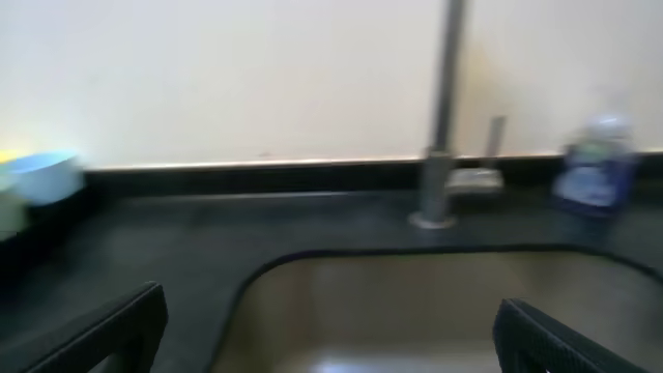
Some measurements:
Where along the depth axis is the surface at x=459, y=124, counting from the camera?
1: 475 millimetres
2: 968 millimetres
1
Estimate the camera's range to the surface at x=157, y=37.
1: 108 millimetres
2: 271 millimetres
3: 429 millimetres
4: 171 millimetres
3
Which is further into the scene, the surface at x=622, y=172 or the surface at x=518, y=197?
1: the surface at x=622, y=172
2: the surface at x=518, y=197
2
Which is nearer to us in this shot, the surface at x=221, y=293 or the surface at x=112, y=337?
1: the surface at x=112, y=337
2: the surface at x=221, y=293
1
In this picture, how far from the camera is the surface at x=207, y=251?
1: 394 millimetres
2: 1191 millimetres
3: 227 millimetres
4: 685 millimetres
1
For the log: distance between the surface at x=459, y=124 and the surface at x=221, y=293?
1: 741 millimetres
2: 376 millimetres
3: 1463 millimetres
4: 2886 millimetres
2
